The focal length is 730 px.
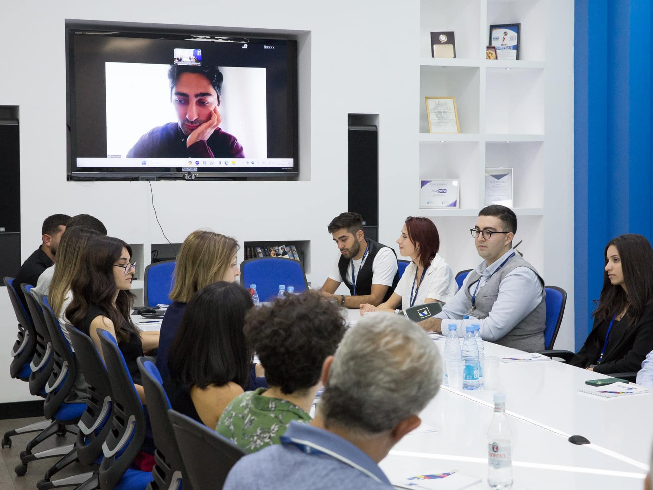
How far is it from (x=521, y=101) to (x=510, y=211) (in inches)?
119

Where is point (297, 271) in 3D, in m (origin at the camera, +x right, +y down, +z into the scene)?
(-0.22, 0.21, 5.55)

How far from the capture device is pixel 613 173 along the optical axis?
20.5 feet

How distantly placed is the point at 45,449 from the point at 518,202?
460 cm

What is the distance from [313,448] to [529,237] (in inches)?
234

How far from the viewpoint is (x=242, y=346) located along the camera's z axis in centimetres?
220

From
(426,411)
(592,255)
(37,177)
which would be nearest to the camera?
(426,411)

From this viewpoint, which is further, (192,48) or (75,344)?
(192,48)

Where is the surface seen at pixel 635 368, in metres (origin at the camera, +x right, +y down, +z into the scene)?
(1.51, 0.60, 3.54)

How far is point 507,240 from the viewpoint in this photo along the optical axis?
4152mm

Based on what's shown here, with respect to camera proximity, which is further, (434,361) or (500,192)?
(500,192)

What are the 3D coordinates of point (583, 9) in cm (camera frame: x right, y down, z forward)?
(228, -208, 641)

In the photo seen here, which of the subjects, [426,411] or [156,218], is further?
[156,218]

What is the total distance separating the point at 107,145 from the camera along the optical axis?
18.9ft

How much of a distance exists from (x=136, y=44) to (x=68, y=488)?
11.3 feet

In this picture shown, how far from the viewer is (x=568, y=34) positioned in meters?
6.58

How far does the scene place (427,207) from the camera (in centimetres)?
657

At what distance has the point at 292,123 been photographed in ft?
20.5

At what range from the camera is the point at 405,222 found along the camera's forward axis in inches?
205

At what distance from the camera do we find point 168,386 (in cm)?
233

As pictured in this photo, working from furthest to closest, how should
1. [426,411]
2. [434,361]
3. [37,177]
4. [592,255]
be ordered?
1. [592,255]
2. [37,177]
3. [426,411]
4. [434,361]

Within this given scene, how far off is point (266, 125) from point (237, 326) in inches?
165

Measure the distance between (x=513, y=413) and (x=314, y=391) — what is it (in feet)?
3.38
